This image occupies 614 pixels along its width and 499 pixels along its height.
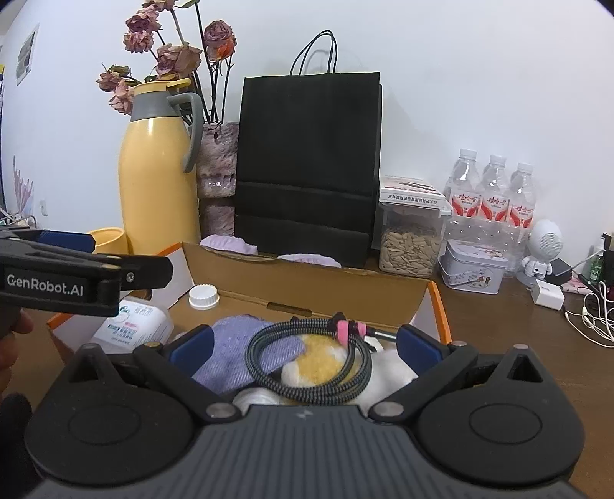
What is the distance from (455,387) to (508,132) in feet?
1.837

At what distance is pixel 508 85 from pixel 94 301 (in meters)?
0.655

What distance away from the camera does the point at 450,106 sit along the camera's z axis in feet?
1.430

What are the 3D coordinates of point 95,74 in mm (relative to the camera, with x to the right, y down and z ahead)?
(-739, -641, 642)

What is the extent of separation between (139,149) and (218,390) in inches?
14.55

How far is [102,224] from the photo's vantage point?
862mm

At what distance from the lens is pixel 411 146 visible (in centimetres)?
49.3

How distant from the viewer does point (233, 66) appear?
1.730 ft

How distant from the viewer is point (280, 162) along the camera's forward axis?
0.475 metres

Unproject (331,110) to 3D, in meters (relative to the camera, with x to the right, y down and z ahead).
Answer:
(0.040, -0.232, 0.413)

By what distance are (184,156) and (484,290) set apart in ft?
1.734

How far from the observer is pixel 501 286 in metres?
0.433

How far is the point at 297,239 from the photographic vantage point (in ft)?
1.663

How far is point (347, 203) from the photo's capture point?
0.456 m

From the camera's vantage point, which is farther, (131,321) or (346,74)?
(346,74)

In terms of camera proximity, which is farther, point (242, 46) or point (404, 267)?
point (242, 46)

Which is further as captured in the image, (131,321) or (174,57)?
(174,57)

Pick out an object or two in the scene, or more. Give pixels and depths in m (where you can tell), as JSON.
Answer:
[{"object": "purple cloth", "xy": [225, 349], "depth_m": 0.209}, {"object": "coiled braided cable", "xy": [307, 365]}, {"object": "open cardboard box", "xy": [307, 284], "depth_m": 0.337}, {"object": "yellow-and-white plush toy", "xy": [326, 361], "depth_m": 0.191}]
